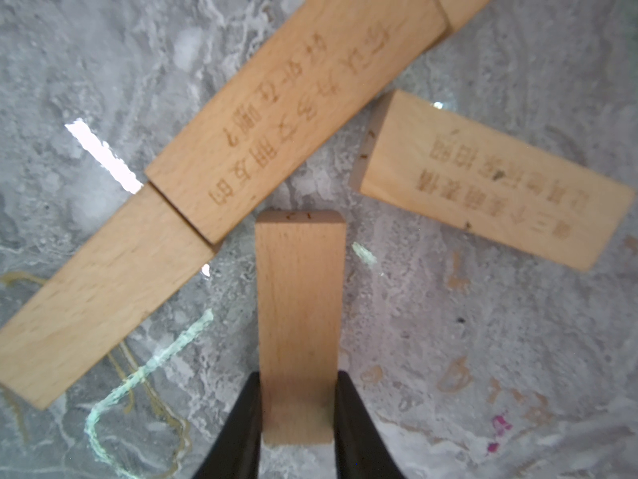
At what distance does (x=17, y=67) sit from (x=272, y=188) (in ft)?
0.242

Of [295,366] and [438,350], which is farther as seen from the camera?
[438,350]

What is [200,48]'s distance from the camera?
6.8 cm

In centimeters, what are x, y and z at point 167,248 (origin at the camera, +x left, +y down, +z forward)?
(4.0, 0.2, 6.8)

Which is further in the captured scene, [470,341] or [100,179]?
[470,341]

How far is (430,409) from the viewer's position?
0.383 ft

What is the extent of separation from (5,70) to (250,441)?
11.1 centimetres

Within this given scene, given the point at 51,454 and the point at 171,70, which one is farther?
the point at 51,454

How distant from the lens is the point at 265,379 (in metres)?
0.084

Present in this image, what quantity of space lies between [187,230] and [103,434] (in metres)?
0.095

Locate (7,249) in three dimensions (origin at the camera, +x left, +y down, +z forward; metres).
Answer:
(0.097, 0.003, 0.075)

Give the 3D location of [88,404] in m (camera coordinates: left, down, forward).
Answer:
(0.087, 0.058, 0.095)

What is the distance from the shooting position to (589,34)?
0.082m

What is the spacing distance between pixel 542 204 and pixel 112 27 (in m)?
0.123

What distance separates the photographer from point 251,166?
0.214ft

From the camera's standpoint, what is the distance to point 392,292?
0.098m

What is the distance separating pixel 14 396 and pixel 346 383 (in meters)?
0.121

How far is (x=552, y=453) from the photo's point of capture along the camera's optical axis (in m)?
0.134

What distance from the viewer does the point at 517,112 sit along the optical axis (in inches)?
3.38

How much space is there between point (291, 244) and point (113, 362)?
8.0 cm

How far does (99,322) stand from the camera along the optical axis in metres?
0.071
